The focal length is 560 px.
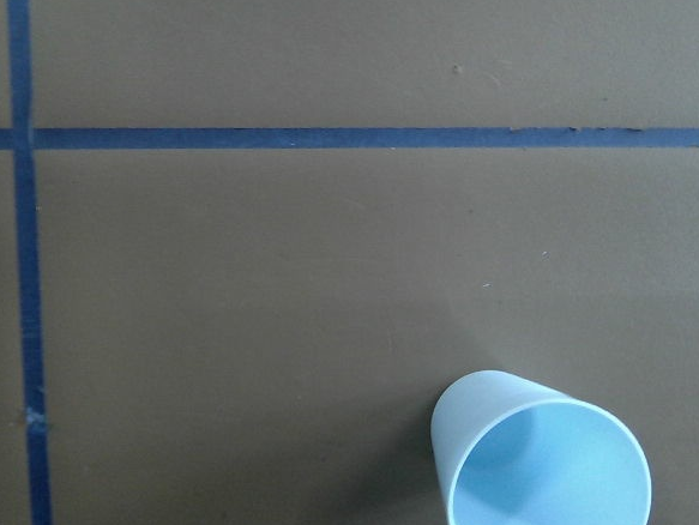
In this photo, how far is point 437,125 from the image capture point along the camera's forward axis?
0.895 feet

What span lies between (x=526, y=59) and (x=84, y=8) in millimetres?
210

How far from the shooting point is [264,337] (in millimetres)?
273

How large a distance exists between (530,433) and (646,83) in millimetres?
185

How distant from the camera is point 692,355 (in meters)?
0.29

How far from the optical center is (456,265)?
10.90 inches

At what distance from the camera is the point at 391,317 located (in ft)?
0.91

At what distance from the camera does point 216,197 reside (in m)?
0.27

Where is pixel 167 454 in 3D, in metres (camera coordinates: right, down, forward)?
(-0.089, 0.094, 0.272)

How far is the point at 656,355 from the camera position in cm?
28.6

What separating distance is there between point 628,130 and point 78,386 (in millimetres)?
298

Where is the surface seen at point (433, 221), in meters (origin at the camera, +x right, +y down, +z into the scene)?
(0.041, -0.020, 0.275)

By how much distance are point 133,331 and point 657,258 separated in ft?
0.87

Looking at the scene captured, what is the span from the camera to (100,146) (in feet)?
0.86

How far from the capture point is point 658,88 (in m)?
0.28

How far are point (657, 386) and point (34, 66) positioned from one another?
1.128ft

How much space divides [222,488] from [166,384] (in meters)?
0.06

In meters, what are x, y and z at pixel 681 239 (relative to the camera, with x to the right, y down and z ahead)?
(0.171, -0.012, 0.284)
